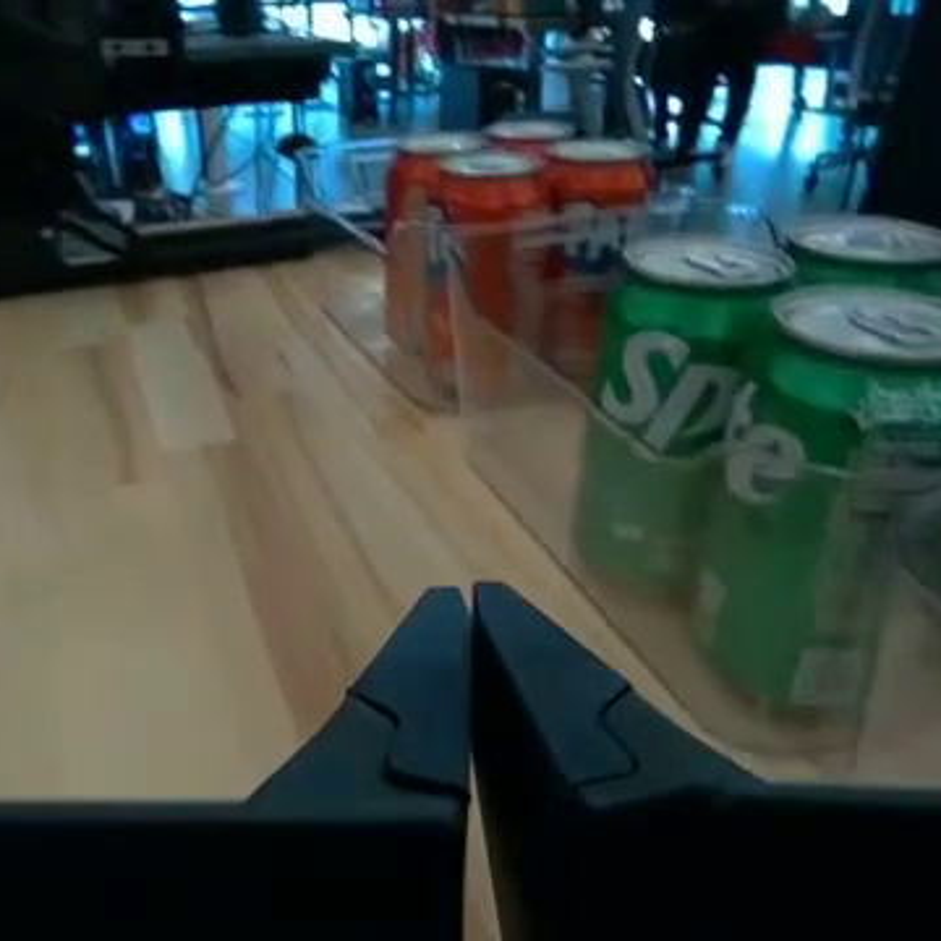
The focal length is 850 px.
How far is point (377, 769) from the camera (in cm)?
6.1
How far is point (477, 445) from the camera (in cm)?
41.2
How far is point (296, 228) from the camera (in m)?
0.759
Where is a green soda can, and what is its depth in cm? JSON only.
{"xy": [853, 249], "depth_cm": 28.1}
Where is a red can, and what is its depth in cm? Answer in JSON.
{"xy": [416, 265], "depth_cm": 47.3}
